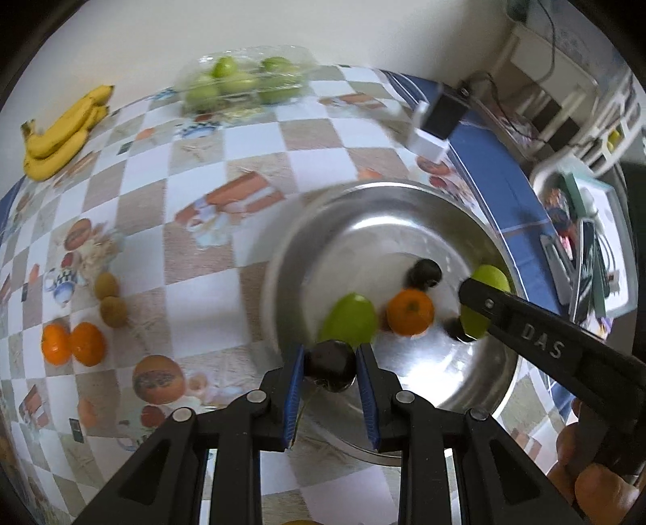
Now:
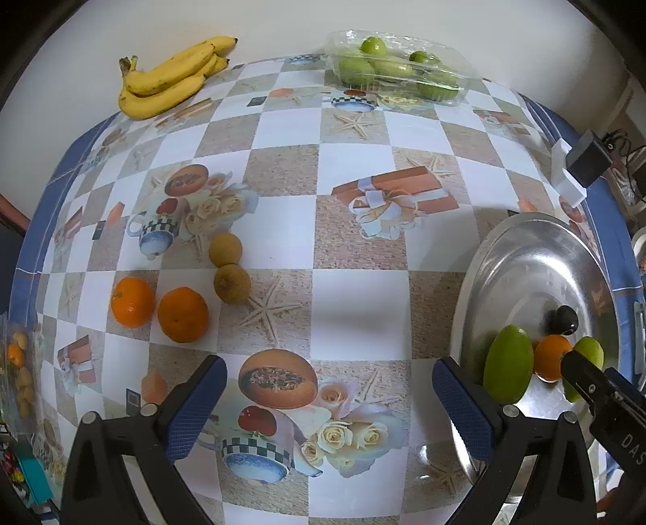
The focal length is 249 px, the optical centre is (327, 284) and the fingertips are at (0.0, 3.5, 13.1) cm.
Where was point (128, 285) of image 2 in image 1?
[49, 331]
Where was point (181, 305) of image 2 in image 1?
[82, 336]
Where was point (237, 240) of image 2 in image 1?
[112, 277]
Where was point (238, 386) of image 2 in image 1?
[134, 392]
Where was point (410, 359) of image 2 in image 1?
[250, 343]
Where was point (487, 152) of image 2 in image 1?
[327, 137]
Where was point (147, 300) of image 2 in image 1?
[65, 340]
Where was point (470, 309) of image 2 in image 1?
[284, 287]
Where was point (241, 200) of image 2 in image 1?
[114, 243]
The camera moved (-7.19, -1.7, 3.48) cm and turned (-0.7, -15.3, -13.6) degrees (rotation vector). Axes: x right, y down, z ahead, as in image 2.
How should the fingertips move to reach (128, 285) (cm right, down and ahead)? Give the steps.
Same point in image 1: (49, 331)
Lens distortion: too large to triangulate
Depth: about 14.3 cm
Right of the camera: about -15.0 cm
Down from the camera: about 0.1 cm
Offset = (right, down, depth) - fingertips = (-15.0, 0.1, 14.3) - (0.0, 3.5, 13.1) = (-15.0, -3.4, 1.2) cm
Is that point where the fingertips would close? no
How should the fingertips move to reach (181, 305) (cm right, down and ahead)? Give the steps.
Same point in image 1: (82, 336)
Lens distortion: too large to triangulate
Depth: about 13.9 cm
Right of the camera: about -9.3 cm
Down from the camera: about 1.3 cm
Offset = (right, down, depth) - fingertips = (-9.3, 1.3, 13.9) - (0.0, 3.5, 13.1) = (-9.3, -2.2, 0.8) cm
Is that point where the fingertips would close? no
